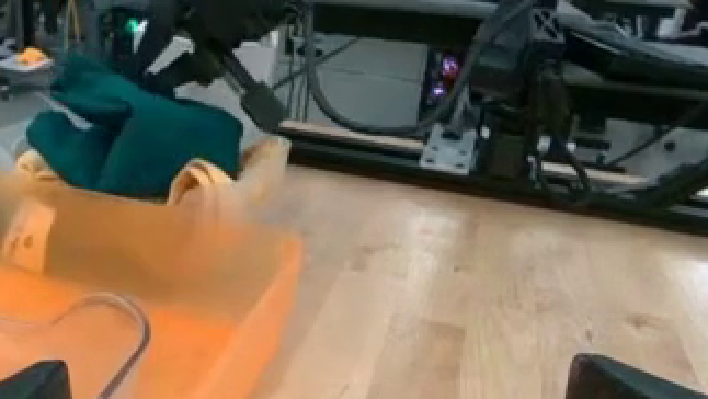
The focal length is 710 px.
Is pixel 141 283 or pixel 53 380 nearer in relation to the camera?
pixel 53 380

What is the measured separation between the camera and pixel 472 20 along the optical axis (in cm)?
118.2

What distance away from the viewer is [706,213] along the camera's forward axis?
0.752m

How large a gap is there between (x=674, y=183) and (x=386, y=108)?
235.0cm

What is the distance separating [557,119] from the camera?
2.391 ft

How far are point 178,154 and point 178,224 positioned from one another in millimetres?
60

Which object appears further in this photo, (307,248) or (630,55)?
(630,55)

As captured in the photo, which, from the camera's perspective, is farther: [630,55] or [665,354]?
[630,55]

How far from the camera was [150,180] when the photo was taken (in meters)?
0.461

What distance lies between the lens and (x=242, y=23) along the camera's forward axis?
1.525 ft

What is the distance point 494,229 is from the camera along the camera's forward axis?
2.232ft

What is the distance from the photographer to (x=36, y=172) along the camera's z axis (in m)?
0.448

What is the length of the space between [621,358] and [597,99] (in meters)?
0.820

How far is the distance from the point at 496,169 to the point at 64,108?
0.444 metres

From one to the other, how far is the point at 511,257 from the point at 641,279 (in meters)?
0.103

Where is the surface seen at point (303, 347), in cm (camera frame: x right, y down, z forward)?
(-3.2, 9.2, 43.6)

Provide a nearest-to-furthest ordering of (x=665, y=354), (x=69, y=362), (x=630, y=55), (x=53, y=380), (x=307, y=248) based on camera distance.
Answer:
(x=53, y=380) → (x=69, y=362) → (x=665, y=354) → (x=307, y=248) → (x=630, y=55)

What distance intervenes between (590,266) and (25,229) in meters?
0.451

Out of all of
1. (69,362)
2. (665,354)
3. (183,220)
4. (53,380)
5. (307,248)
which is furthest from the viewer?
(307,248)

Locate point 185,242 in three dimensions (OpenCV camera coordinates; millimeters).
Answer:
(-105, 26, 432)

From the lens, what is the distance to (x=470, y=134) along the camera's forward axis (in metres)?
0.806

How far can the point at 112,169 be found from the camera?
1.488 ft

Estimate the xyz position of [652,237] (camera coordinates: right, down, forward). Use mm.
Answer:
(275, 38, 710)
